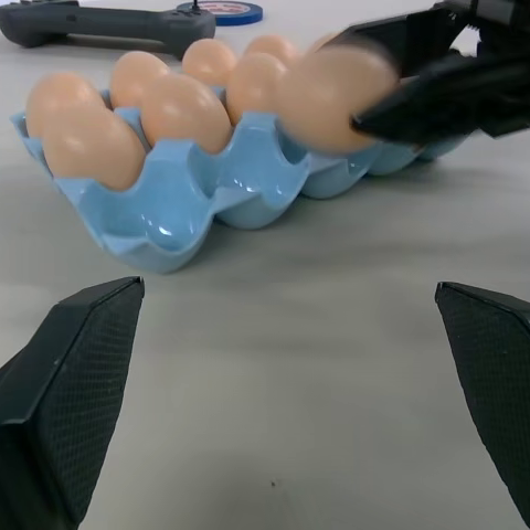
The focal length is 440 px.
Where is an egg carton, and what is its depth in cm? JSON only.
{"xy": [154, 225], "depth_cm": 18.8}
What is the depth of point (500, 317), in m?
0.08
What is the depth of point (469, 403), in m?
0.09
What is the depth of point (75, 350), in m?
0.07
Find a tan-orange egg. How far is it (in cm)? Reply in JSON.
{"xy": [60, 91], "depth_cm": 21.3}
